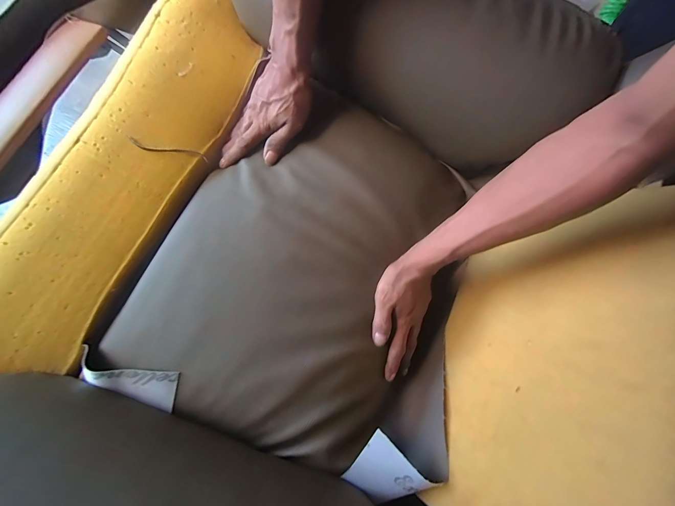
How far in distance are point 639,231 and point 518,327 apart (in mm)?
175

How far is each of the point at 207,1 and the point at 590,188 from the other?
0.533m

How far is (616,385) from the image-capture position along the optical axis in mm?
307

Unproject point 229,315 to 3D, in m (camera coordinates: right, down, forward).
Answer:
(-0.134, 0.077, 0.385)

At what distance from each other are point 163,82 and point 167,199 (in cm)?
15.8

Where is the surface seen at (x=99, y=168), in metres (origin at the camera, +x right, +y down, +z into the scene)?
(-0.291, -0.103, 0.381)

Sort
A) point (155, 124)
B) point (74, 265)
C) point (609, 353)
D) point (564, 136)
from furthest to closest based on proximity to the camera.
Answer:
point (155, 124) > point (74, 265) > point (609, 353) > point (564, 136)

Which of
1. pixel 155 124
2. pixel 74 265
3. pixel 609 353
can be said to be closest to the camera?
pixel 609 353

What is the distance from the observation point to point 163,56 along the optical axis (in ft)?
1.373

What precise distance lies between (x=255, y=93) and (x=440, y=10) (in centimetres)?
24.2

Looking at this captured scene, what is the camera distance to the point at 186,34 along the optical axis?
427mm

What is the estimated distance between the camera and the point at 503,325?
16.78 inches

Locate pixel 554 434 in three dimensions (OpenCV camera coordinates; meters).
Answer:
(0.229, 0.192, 0.329)

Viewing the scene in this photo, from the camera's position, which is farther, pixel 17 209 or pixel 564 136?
pixel 17 209

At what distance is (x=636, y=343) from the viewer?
315 mm

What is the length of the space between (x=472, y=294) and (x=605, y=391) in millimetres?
195

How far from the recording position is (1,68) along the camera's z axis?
0.495m

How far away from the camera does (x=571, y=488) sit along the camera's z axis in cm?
30.1

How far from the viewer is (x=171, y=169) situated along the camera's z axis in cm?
40.3

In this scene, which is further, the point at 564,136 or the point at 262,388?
the point at 262,388

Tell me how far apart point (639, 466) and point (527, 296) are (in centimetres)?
19.8

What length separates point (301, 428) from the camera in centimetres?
37.8
